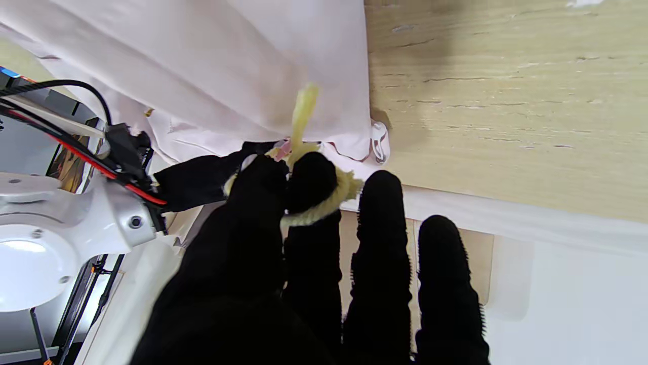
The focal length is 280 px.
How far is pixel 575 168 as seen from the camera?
28.2 cm

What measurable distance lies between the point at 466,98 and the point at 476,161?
140 mm

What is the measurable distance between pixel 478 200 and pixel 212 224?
49.4cm

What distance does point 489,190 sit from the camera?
41.7 centimetres

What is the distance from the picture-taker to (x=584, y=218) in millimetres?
386

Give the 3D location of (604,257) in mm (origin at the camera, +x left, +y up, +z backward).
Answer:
(-387, -93, -361)

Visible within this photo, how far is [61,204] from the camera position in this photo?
230 millimetres

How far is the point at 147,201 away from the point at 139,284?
0.85 meters

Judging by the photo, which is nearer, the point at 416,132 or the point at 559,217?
the point at 416,132

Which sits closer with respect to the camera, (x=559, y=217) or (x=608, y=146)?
(x=608, y=146)

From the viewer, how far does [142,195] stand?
0.841 ft

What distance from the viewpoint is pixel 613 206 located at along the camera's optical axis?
1.102 ft

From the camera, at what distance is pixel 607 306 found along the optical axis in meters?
0.34

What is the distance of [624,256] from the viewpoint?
0.35 metres

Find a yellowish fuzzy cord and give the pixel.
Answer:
[325, 205]

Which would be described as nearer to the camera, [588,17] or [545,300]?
[588,17]

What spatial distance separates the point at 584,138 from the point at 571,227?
231 mm

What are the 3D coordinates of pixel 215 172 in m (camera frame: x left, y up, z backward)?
(0.099, 0.016, -0.281)
